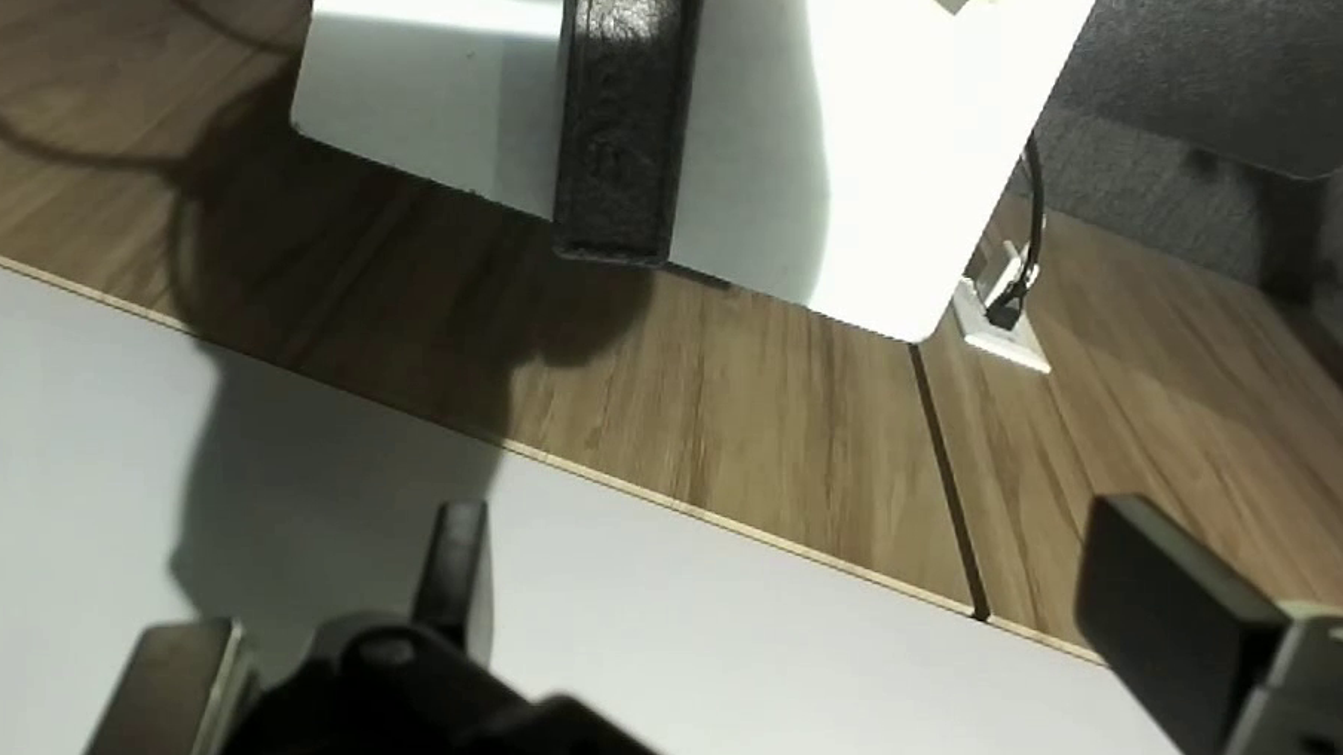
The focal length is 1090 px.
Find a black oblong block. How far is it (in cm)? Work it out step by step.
Pixel: (632, 101)
Endpoints: (562, 92), (686, 106)
Size in the image = √((686 - 562)² + (106 - 92)²) = 125 px
Actual size ≈ 5.2 cm
Distance = focal length × actual size / size in the image = 1090 × 5.2 / 125 = 45.3 cm
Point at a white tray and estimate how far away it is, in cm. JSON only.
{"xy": [753, 174], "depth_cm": 46.6}
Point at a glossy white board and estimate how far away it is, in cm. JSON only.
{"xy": [18, 428], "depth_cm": 51.8}
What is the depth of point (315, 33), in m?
0.467
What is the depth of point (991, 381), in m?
0.906
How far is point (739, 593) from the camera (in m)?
0.598
